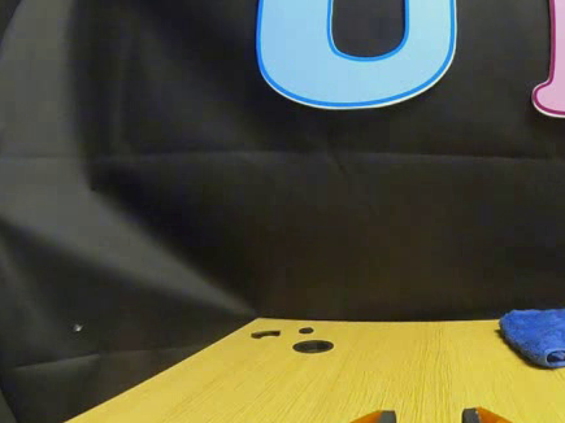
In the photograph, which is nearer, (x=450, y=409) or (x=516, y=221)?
(x=450, y=409)

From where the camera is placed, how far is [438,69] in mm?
515

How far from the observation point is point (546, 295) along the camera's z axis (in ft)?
1.777

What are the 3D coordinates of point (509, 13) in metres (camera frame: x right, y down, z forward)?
(0.300, -0.338, 0.475)

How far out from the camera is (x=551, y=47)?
466 millimetres

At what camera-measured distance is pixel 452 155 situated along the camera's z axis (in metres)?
0.540

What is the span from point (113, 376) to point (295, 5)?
674 millimetres

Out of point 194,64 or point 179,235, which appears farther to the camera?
point 179,235

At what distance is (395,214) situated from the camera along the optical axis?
58.0cm

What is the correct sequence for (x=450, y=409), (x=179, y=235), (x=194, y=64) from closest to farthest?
(x=450, y=409)
(x=194, y=64)
(x=179, y=235)

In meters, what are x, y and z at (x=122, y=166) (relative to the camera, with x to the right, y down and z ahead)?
(-0.270, -0.082, 0.651)

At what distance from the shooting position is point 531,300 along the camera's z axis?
1.804ft

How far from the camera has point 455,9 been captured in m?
0.495

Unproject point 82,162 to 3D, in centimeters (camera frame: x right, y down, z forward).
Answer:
(-34.5, -9.0, 64.0)

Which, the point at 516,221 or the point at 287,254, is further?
the point at 287,254

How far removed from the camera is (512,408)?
28.0 cm

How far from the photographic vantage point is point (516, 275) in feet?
1.804

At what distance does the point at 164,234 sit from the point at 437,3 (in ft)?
1.871

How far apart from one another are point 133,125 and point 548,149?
0.642 meters

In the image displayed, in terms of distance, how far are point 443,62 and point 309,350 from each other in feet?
1.559

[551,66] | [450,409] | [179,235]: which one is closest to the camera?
[450,409]

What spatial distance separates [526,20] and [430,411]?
59.2cm

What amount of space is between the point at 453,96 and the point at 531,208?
0.725 ft
